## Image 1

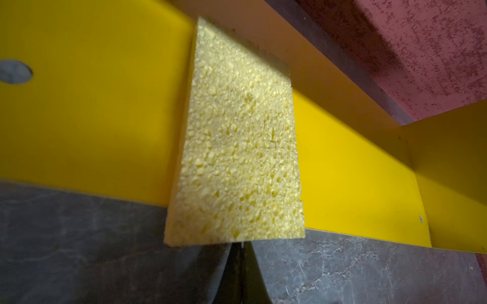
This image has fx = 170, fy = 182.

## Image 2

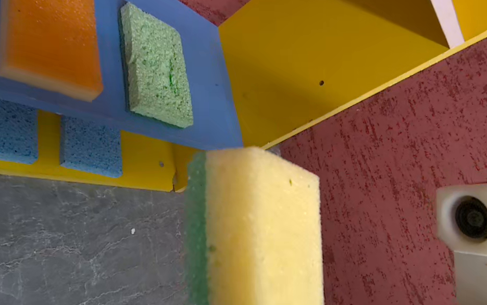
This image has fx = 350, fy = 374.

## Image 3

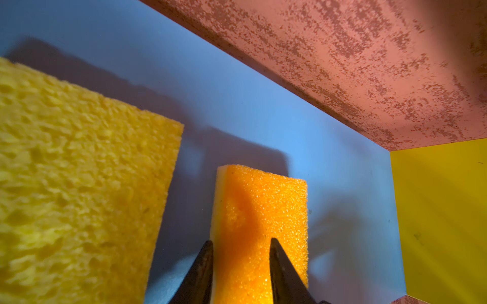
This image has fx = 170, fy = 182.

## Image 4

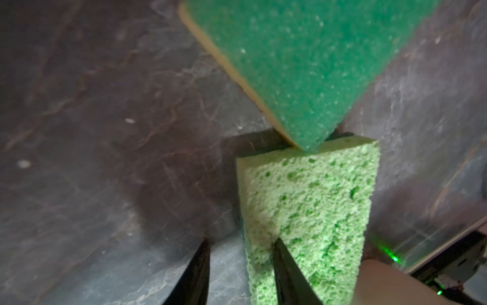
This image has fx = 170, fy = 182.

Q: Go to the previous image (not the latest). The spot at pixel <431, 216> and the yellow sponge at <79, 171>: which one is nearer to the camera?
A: Comparing the spot at pixel <431, 216> and the yellow sponge at <79, 171>, the smaller distance from the camera belongs to the yellow sponge at <79, 171>.
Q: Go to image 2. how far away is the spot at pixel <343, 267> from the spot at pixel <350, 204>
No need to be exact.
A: Measured in 3D, the distance from the spot at pixel <350, 204> to the spot at pixel <343, 267> is 133 millimetres.
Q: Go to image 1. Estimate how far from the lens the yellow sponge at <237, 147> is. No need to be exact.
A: Measured from the camera, the yellow sponge at <237, 147> is 91 millimetres away.
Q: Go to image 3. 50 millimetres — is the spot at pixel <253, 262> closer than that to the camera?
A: No
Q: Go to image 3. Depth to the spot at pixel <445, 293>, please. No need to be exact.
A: The spot at pixel <445, 293> has a depth from the camera of 218 millimetres.
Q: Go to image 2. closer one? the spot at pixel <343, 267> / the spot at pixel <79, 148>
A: Depth-wise, of the spot at pixel <343, 267> and the spot at pixel <79, 148>, the nearer is the spot at pixel <79, 148>.
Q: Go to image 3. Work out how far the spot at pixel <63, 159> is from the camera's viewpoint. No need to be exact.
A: Measured from the camera, the spot at pixel <63, 159> is 65 millimetres away.
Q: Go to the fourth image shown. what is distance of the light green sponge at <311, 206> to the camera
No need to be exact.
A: As far as I can tell, the light green sponge at <311, 206> is 84 millimetres from the camera.
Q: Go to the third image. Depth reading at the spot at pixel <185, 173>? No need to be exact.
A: In camera coordinates, the spot at pixel <185, 173> has a depth of 105 millimetres.
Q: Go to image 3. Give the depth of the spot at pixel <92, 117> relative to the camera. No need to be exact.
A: The z-distance from the camera to the spot at pixel <92, 117> is 72 millimetres.
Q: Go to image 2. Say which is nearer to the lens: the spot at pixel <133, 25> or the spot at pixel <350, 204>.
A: Comparing how far the spot at pixel <133, 25> and the spot at pixel <350, 204> are from the camera, the nearer is the spot at pixel <133, 25>.
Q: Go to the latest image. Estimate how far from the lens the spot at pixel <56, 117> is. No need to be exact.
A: As far as I can tell, the spot at pixel <56, 117> is 61 millimetres from the camera.
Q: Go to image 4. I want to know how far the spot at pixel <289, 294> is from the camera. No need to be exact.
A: As far as I can tell, the spot at pixel <289, 294> is 66 millimetres from the camera.
